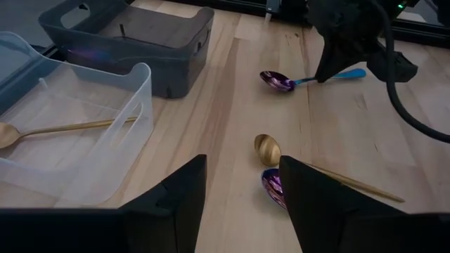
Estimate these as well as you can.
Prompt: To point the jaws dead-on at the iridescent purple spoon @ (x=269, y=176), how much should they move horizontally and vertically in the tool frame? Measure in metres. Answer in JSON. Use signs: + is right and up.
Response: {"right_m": 0.032, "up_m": -0.065}

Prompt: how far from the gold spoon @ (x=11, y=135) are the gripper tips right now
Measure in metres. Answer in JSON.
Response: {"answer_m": 0.274}

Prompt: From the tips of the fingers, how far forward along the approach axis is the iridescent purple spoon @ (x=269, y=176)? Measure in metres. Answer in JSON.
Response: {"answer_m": 0.099}

